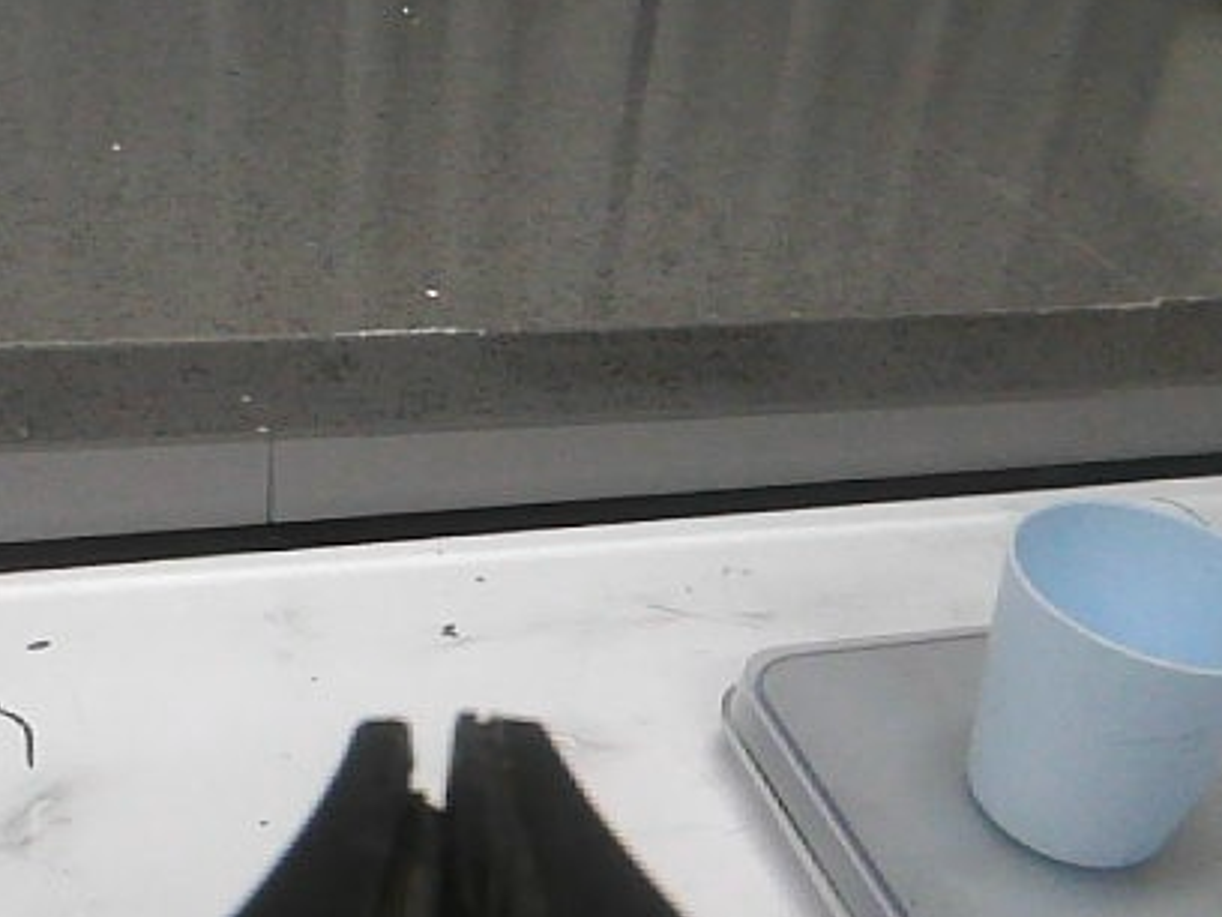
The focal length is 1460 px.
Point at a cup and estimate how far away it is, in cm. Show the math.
Pixel: (1103, 690)
Edge pixels: (1030, 847), (1192, 522)
Size in the image = sqrt((1192 - 1030)^2 + (847 - 522)^2) = 363 px
Real size: about 10.2 cm
Depth = focal length * real size / size in the image = 1460 * 10.2 / 363 = 41.0 cm
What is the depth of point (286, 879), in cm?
9.5
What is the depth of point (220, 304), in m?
0.54
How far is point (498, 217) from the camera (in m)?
0.64
